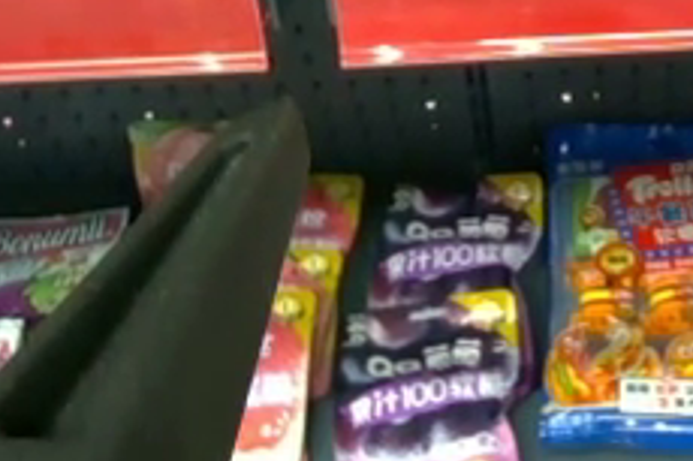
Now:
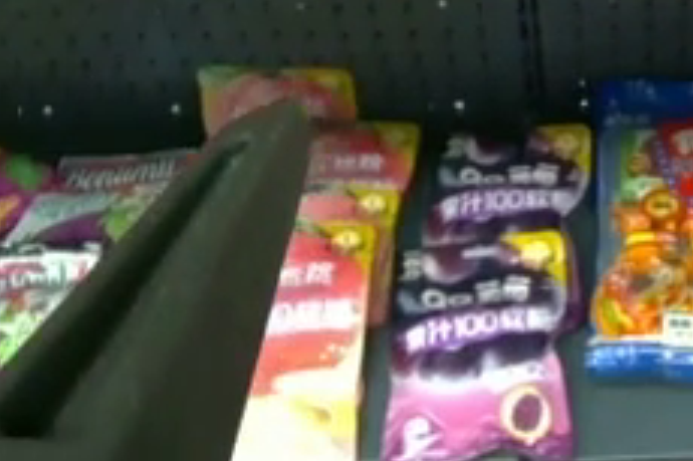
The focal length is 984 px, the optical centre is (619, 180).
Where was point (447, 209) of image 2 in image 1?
[393, 267]
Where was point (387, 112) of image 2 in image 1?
[330, 164]
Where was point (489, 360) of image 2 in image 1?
[438, 432]
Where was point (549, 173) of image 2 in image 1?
[500, 225]
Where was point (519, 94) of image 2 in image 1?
[468, 141]
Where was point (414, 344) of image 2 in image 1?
[359, 417]
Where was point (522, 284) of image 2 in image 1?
[473, 348]
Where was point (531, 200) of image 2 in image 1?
[481, 255]
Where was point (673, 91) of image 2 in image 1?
[628, 135]
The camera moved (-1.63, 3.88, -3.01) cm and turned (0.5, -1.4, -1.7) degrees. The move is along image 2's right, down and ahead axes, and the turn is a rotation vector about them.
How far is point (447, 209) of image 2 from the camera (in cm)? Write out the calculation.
Same point in image 1: (393, 267)
Lens distortion: small
Corrected for the turn = (393, 267) rotated by (-0.5, 1.4, 1.7) degrees = (415, 269)
Shift in y = 269 − 209 = 60 px
Pixels from centre = 269 − 180 = 89 px
Depth = (focal length × move down − pixels from centre × move ahead) ÷ shift = (984 × 3.88 − 89 × (-3.01)) ÷ 60 = (3817.92 − (-267.89)) ÷ 60 = 4085.81 ÷ 60 = 68.1 cm
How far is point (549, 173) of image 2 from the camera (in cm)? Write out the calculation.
Same point in image 1: (500, 225)
Lens distortion: small
Corrected for the turn = (500, 225) rotated by (-0.5, 1.4, 1.7) degrees = (523, 230)
Shift in y = 230 − 173 = 57 px
Pixels from centre = 230 − 180 = 50 px
Depth = (focal length × move down − pixels from centre × move ahead) ÷ shift = (984 × 3.88 − 50 × (-3.01)) ÷ 57 = (3817.92 − (-150.5)) ÷ 57 = 3968.42 ÷ 57 = 69.6 cm
